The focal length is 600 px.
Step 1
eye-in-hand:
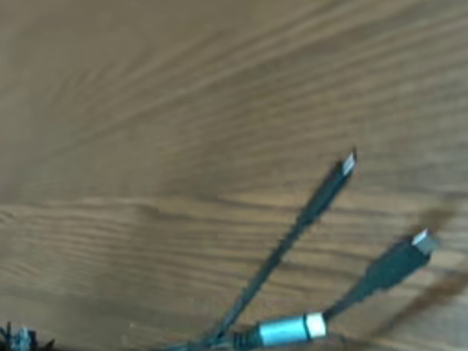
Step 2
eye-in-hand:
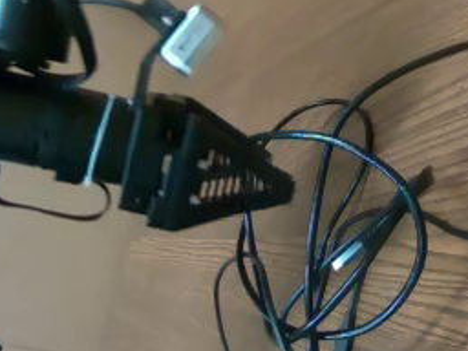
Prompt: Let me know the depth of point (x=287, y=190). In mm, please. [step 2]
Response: Close to 370 millimetres.

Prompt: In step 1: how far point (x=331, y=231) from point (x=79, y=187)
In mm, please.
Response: Around 249 millimetres, point to point.

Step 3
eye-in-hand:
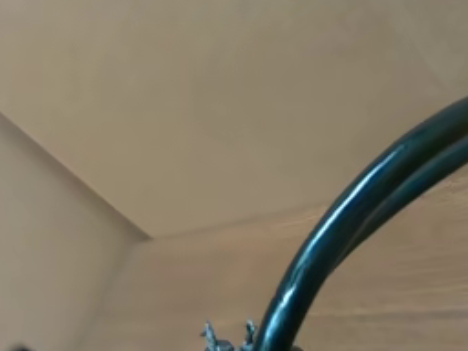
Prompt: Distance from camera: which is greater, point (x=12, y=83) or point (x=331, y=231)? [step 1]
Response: Point (x=12, y=83) is more distant.

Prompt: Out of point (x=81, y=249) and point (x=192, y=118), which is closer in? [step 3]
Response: Looks like point (x=192, y=118).

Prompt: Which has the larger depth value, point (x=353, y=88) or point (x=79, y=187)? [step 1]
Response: Point (x=79, y=187), it's more distant.

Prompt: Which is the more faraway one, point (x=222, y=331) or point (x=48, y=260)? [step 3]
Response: Point (x=48, y=260) is further away.

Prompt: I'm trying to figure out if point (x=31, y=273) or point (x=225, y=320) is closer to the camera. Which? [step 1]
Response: Point (x=225, y=320) sits closer.

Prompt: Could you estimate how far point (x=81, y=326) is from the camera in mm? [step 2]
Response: Maybe 1064 millimetres.

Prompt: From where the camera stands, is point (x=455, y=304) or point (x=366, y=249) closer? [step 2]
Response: Point (x=455, y=304), by the look of it.

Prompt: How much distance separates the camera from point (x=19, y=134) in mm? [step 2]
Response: Roughly 354 millimetres.

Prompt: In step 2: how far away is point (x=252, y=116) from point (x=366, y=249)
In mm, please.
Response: The distance is about 327 millimetres.

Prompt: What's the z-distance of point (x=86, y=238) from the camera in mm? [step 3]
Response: About 1101 millimetres.

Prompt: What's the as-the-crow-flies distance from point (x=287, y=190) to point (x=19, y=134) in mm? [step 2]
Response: approx 163 millimetres

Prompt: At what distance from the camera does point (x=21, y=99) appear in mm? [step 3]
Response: 899 millimetres or so.

